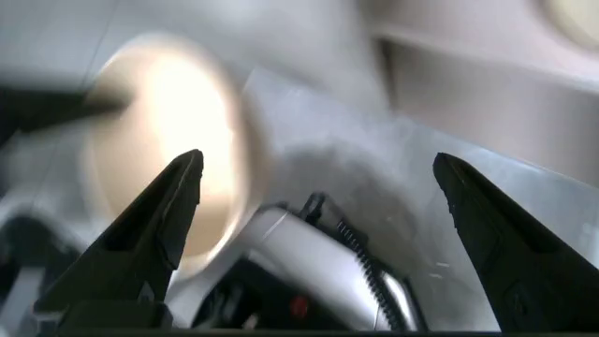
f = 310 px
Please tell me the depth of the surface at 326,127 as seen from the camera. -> approximately 72.5cm
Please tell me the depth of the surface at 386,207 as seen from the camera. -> approximately 66.0cm
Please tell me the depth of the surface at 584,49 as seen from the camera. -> approximately 22.9cm
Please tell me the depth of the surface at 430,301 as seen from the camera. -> approximately 60.7cm
